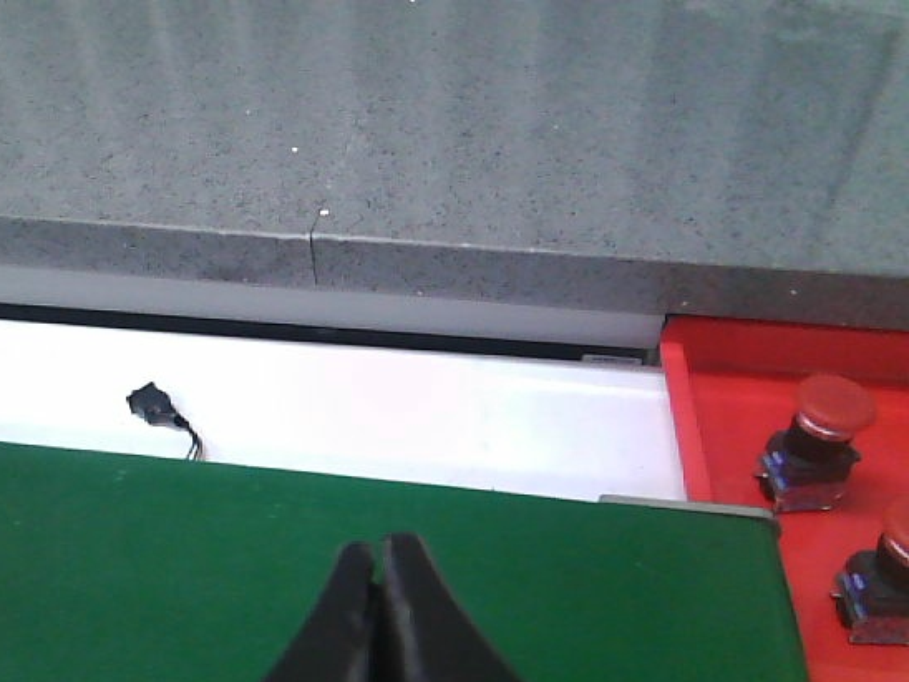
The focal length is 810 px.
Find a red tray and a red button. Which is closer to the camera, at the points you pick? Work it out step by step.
Red tray: at (734, 372), depth ≈ 53.2 cm
Red button: at (836, 405), depth ≈ 41.2 cm
Depths: 41.2 < 53.2
Answer: red button
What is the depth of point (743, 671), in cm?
31.9
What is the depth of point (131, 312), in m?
0.586
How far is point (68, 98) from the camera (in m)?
0.644
